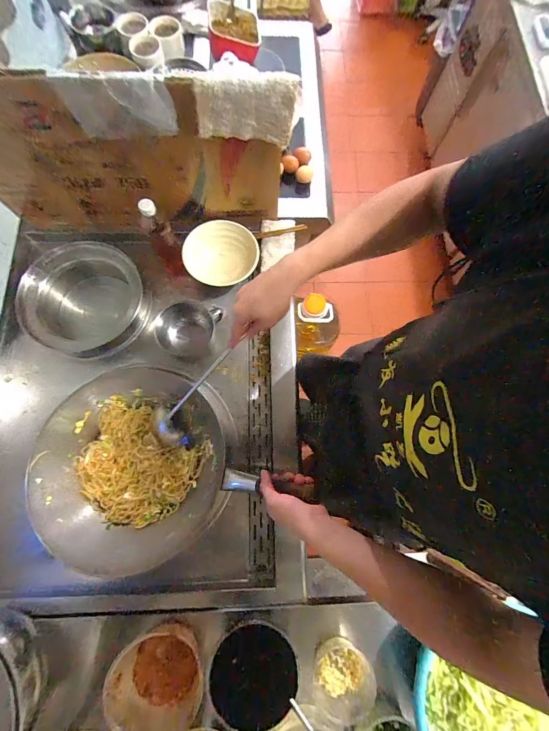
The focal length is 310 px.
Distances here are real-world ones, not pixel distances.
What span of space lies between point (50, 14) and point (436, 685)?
77.64 inches

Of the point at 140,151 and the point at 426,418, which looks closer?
the point at 426,418

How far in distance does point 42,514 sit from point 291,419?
1.881 feet

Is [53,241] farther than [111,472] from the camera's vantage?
Yes

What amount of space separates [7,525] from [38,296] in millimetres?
589

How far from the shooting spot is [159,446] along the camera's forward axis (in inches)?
28.86

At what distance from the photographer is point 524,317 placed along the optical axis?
1.328 feet

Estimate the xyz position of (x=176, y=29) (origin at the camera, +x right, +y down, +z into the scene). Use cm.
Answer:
(-31.7, -108.8, 101.1)

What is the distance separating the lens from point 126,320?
0.889 m

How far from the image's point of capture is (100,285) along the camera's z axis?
0.925m

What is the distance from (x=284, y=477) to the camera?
572 millimetres

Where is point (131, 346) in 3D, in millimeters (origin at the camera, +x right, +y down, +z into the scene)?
(-406, -55, 892)

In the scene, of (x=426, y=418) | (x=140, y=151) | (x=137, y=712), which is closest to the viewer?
(x=426, y=418)

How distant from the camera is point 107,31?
994 mm

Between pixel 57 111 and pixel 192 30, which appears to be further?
pixel 192 30

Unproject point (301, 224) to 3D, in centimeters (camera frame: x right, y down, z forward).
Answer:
(8.0, -41.7, 92.6)

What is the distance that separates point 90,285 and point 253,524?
802mm

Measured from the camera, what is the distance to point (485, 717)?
0.550 meters

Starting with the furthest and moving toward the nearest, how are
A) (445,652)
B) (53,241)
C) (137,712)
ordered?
(53,241)
(137,712)
(445,652)

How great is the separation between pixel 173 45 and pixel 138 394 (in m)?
1.179

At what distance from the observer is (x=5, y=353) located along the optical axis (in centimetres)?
83.5

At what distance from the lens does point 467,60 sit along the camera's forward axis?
1421 mm

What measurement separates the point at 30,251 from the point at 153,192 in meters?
0.447
